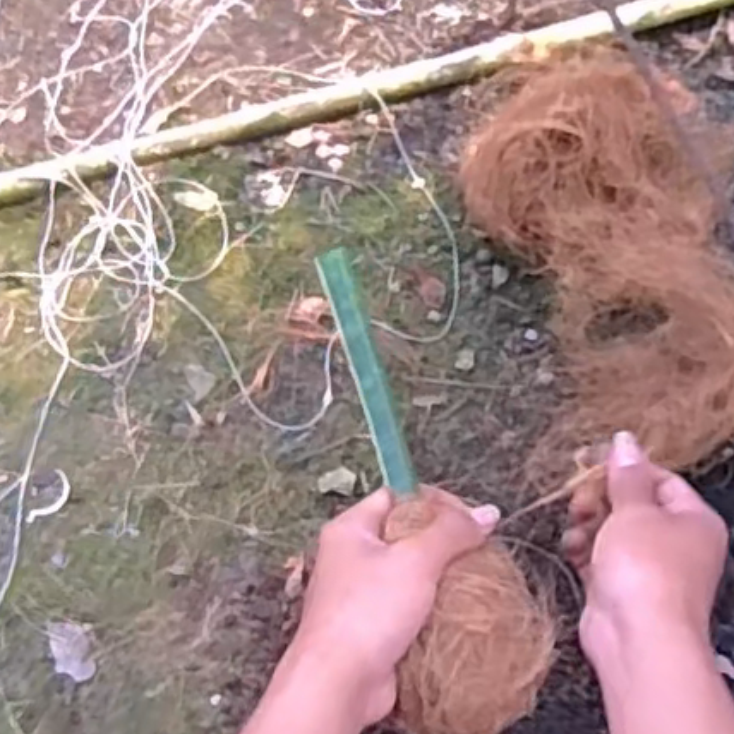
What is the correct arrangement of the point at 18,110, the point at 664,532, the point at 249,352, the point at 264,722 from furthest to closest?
the point at 18,110, the point at 249,352, the point at 664,532, the point at 264,722

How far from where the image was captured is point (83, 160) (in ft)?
2.538

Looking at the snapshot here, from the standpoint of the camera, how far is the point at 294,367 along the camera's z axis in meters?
0.719

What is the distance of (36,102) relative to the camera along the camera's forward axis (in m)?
0.817

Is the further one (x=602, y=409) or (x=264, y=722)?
(x=602, y=409)

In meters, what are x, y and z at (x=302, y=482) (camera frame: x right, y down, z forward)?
(-0.043, 0.077, 0.683)

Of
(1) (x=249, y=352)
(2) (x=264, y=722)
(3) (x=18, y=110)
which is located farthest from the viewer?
(3) (x=18, y=110)

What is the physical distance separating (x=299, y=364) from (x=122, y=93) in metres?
0.285

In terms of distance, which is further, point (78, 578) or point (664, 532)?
point (78, 578)

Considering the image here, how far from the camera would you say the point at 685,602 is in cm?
43.4

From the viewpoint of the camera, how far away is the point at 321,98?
2.658 feet

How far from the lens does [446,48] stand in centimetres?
84.9

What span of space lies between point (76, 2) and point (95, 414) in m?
0.390

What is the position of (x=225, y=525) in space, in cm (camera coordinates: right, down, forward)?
(-9.3, 10.4, 66.8)

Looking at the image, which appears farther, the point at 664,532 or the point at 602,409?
the point at 602,409

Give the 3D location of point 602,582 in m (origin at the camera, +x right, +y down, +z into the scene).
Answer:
(0.103, 0.094, 0.456)

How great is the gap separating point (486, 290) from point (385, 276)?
2.97 inches

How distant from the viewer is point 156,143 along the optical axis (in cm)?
78.2

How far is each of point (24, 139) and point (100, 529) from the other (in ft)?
1.093

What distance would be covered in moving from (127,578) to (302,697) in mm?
279

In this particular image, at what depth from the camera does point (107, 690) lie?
0.623 metres

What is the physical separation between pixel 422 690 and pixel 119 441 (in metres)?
0.320

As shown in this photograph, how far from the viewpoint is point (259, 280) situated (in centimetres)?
74.4
